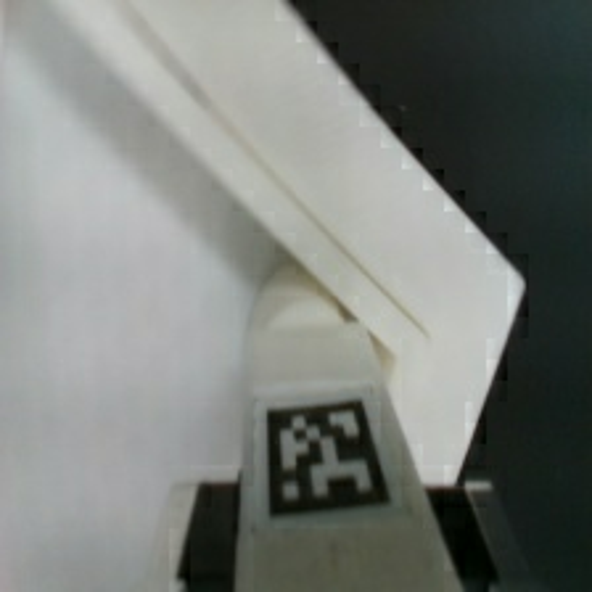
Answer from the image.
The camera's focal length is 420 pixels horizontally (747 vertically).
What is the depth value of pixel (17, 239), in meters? 0.13 m
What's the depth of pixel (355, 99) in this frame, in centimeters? 11 cm
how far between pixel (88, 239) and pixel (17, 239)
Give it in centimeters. 2 cm
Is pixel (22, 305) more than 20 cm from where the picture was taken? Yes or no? no
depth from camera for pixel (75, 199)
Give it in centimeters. 13 cm
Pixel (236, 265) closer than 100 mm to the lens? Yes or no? no
